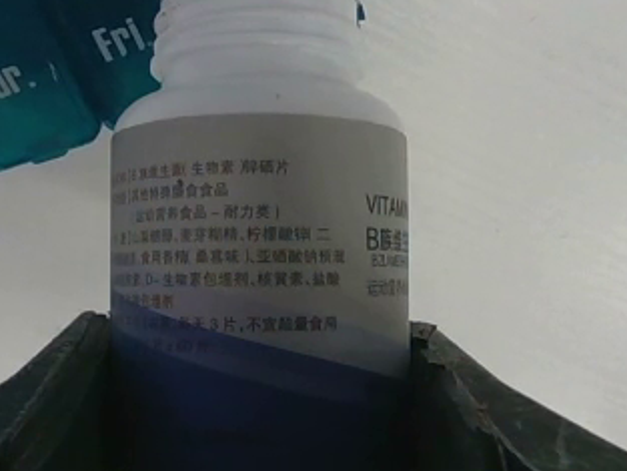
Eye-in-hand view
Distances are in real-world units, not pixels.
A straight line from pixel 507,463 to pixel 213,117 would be 62 mm long.
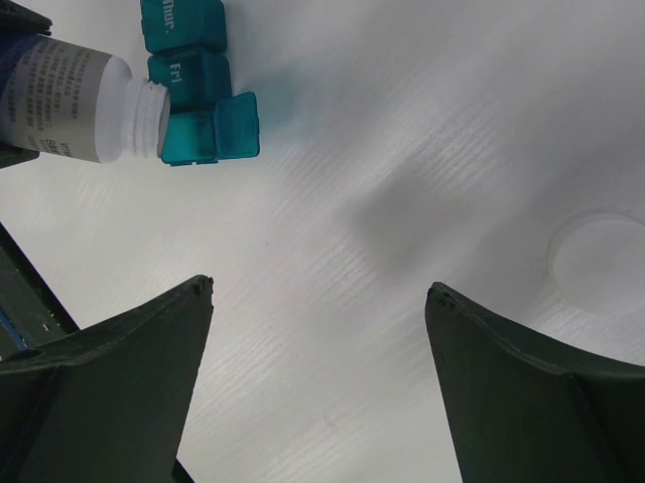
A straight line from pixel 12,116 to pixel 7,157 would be 18 mm long.
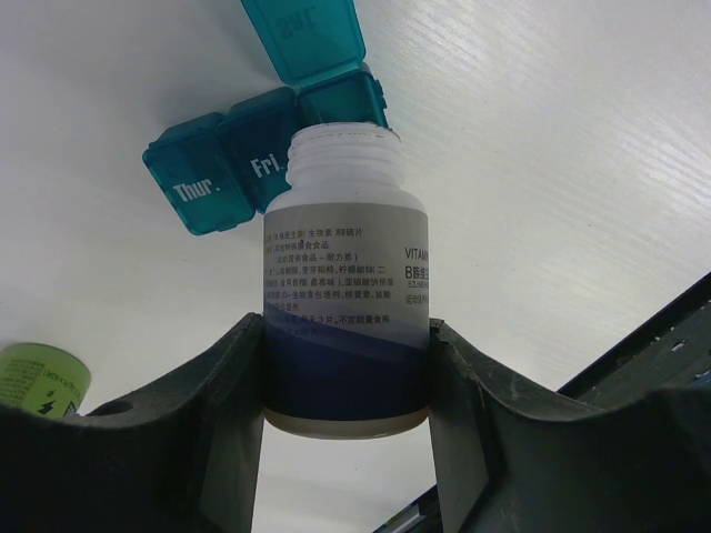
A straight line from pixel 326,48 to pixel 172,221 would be 108 mm long.
